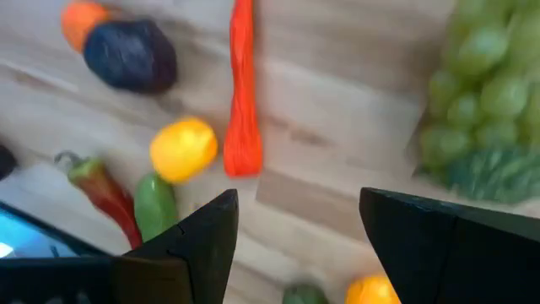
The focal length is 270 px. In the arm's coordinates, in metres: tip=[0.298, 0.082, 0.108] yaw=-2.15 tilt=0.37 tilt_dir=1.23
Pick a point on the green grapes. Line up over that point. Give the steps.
Green grapes: pixel (481, 59)
Spot straight below the gripper: (343, 115)
Offset right in the picture ≈ 0.063 m
Offset up in the picture ≈ 0.050 m
Picture right, in the arm's axes = (cos(yaw), sin(yaw)) = (cos(-2.15), sin(-2.15)) = (-0.547, -0.837)
Picture up, in the arm's axes = (-sin(yaw), cos(yaw)) = (0.837, -0.547)
Move = offset right × picture right + offset up × picture up = 0.063 × (-0.547, -0.837) + 0.050 × (0.837, -0.547) = (0.007, -0.080) m
Goal = tip + move = (0.298, 0.082) + (0.007, -0.080) = (0.305, 0.002) m
Length of the move = √(0.007² + (-0.080)²) = 0.080 m
Lined up before the move (within 0.02 m)? 0.080 ≥ 0.02, so no
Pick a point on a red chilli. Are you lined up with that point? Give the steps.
Red chilli: pixel (242, 94)
Spot straight below the gripper: (343, 115)
Offset right in the picture ≈ -0.073 m
Offset up in the picture ≈ 0.015 m
Picture right, in the arm's axes = (cos(yaw), sin(yaw)) = (cos(-2.15), sin(-2.15)) = (-0.547, -0.837)
Picture up, in the arm's axes = (-sin(yaw), cos(yaw)) = (0.837, -0.547)
Move = offset right × picture right + offset up × picture up = -0.073 × (-0.547, -0.837) + 0.015 × (0.837, -0.547) = (0.052, 0.053) m
Goal = tip + move = (0.298, 0.082) + (0.052, 0.053) = (0.350, 0.135) m
Length of the move = √(0.052² + 0.053²) = 0.074 m
Lined up (within 0.02 m)? 0.074 ≥ 0.02, so no
